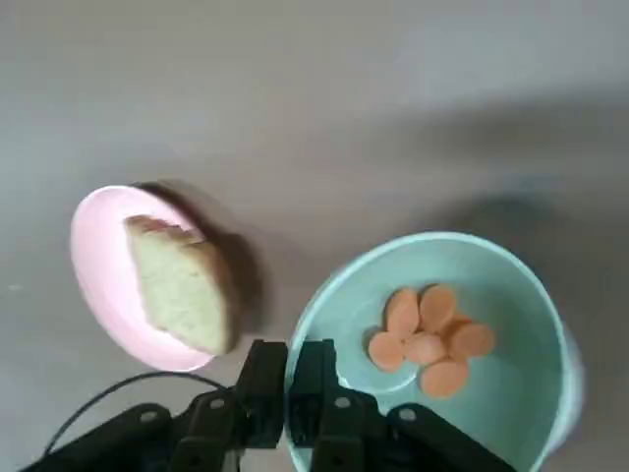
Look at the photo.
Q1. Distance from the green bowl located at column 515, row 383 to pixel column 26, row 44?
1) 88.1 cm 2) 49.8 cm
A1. 2)

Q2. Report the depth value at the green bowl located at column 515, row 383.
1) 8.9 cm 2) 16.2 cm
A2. 2)

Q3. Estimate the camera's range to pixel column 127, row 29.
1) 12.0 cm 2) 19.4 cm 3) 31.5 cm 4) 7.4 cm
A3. 3)

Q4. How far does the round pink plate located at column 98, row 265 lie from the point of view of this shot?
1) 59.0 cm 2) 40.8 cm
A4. 2)

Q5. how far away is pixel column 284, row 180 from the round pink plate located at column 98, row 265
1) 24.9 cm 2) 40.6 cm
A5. 1)

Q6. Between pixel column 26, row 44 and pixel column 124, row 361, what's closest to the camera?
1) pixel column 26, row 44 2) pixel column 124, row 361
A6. 1)

